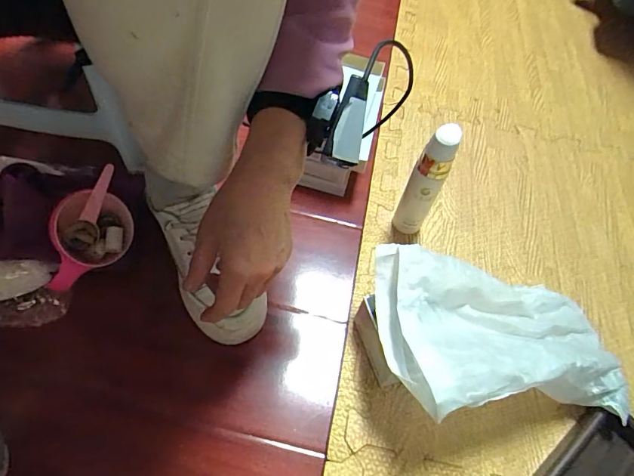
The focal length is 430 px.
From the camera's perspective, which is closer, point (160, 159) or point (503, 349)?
point (160, 159)

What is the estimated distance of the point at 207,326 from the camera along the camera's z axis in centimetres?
48.0

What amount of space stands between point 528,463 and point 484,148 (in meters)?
0.463

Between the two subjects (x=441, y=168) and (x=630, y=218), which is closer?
(x=441, y=168)

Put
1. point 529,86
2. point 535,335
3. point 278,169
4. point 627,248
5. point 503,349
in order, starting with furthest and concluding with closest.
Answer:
point 529,86 > point 627,248 > point 535,335 > point 503,349 > point 278,169

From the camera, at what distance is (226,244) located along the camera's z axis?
0.345 m

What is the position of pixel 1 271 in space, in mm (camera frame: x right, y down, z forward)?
(-356, 38, 485)

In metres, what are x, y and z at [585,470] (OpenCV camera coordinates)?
(0.289, 0.250, 0.462)

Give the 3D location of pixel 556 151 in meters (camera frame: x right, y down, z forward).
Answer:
(0.388, -0.140, 0.695)

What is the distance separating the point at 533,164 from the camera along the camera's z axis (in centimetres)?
67.7

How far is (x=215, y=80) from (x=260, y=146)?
62mm

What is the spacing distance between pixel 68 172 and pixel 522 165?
66.9 cm

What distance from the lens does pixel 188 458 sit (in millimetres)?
427

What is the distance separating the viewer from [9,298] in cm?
46.9

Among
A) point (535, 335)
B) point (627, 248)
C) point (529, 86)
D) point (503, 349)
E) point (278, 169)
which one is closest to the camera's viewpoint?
point (278, 169)

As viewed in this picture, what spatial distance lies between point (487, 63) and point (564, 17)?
0.276 meters

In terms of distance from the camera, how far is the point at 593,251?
60.3 centimetres

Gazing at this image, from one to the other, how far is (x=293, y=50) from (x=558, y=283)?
0.457 metres

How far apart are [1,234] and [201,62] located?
0.372m

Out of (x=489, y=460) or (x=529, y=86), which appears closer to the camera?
(x=489, y=460)

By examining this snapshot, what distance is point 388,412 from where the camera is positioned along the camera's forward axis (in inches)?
18.01

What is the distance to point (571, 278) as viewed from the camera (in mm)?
577

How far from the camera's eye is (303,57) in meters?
0.326
